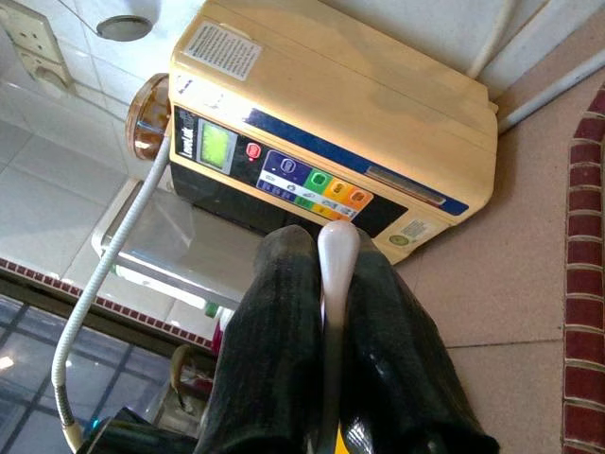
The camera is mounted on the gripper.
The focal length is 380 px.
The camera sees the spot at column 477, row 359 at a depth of 10.9 inches.
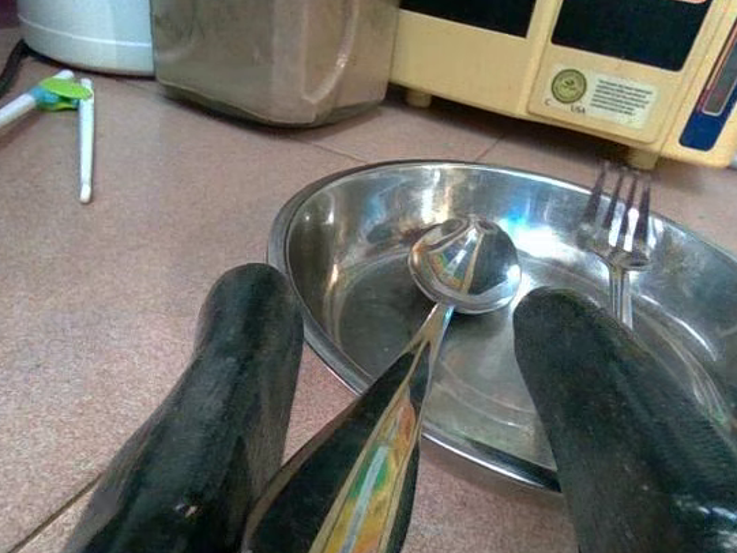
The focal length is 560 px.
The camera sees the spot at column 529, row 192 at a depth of 8.9 inches.
